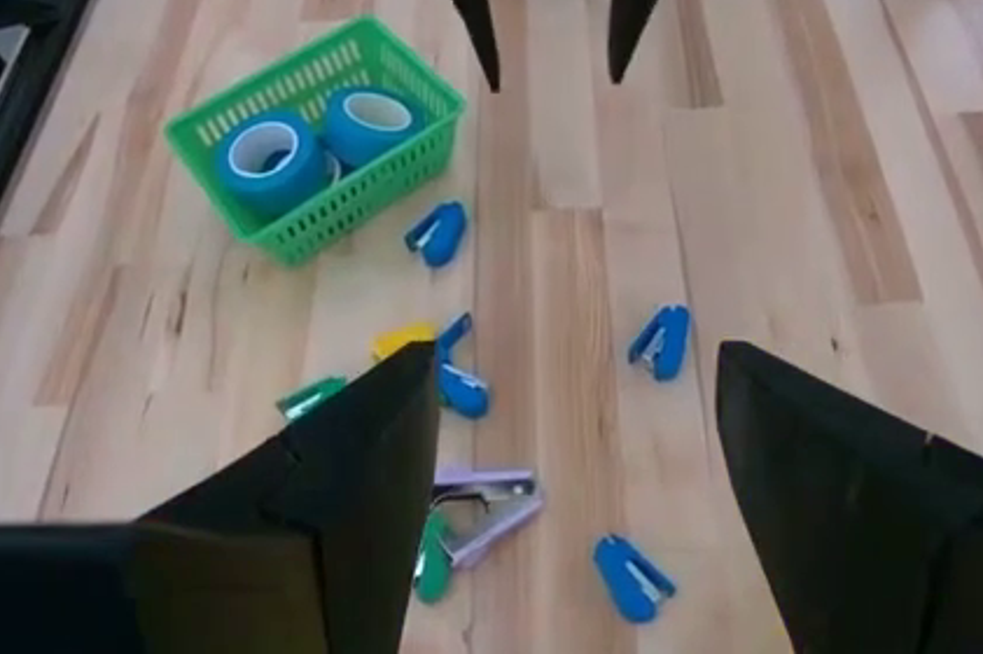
**Question:** In a list sorted by decreasing x-coordinate, would an object exactly at the image centre come before or after the blue stapler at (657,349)?
Options: after | before
**Answer:** after

**Question:** Is the pixel column number of the blue stapler lower than that of the image's centre column?
Options: no | yes
**Answer:** no

